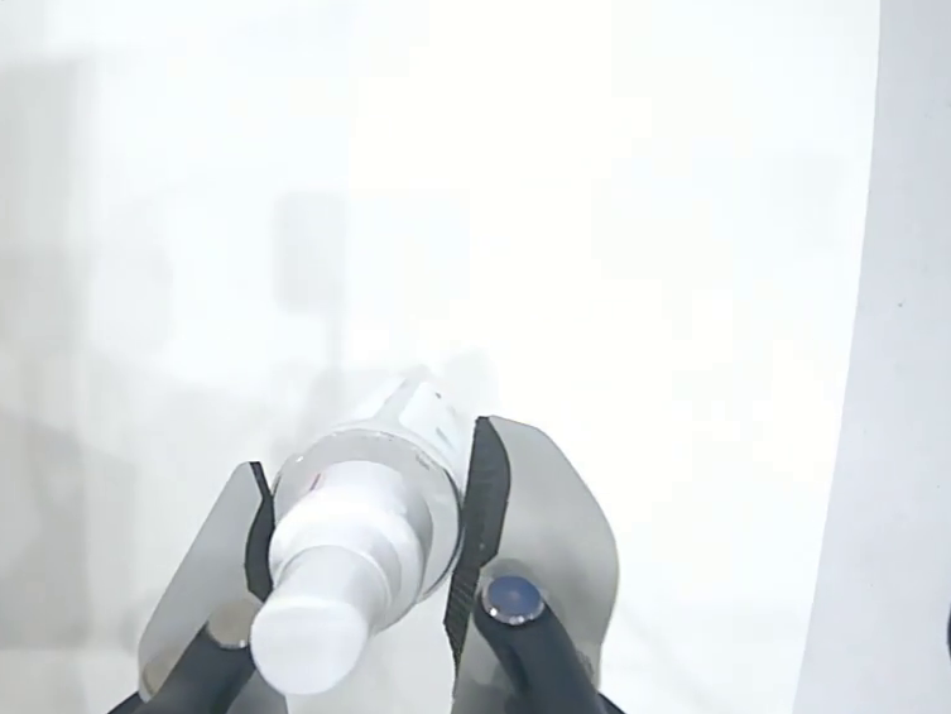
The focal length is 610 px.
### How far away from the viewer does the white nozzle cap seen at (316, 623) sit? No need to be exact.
8 centimetres.

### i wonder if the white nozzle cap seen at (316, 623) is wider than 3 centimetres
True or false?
False.

